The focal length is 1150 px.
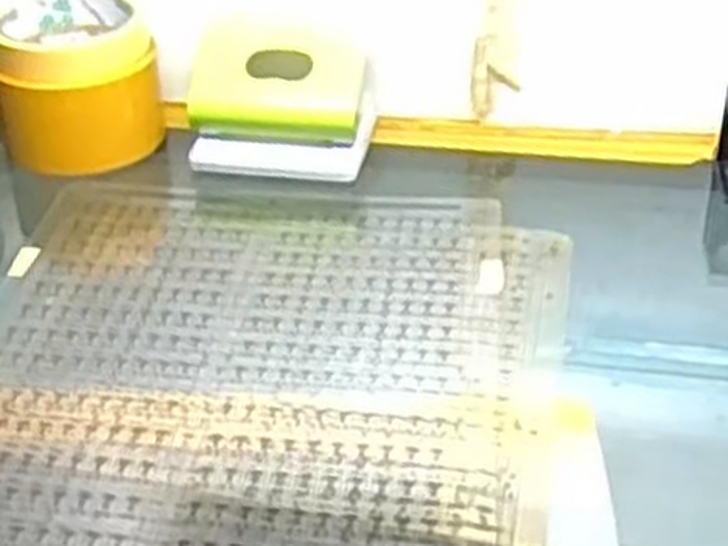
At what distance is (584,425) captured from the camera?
46.8 cm

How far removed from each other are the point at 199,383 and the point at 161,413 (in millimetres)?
24

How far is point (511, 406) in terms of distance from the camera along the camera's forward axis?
0.479 m

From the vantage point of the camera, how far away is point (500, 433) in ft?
1.528

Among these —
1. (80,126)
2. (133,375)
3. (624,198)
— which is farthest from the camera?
(624,198)

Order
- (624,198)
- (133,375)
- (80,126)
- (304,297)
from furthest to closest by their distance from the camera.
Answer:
(624,198) > (80,126) > (304,297) > (133,375)

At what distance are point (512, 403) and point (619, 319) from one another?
33.2 cm

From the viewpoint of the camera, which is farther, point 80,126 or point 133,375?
point 80,126

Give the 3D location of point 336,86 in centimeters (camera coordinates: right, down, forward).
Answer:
(-1.5, -10.6, 65.0)

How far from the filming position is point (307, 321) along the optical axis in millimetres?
536

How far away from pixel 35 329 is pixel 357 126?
0.219 metres

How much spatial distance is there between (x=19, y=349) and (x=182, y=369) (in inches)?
3.11

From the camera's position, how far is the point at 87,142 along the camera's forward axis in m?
0.654

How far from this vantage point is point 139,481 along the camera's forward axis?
44.6 centimetres

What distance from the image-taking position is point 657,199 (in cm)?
77.5

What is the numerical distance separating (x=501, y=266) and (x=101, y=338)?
0.197m

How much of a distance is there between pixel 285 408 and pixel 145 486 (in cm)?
6.8

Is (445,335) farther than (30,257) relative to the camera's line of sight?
No

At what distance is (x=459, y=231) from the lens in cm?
60.2

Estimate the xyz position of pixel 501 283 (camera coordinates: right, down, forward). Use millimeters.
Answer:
(67, 5, 561)

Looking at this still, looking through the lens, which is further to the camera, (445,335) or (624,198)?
(624,198)

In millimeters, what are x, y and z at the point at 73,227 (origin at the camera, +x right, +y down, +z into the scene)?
(-155, -24, 608)

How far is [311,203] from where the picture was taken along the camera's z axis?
630 mm
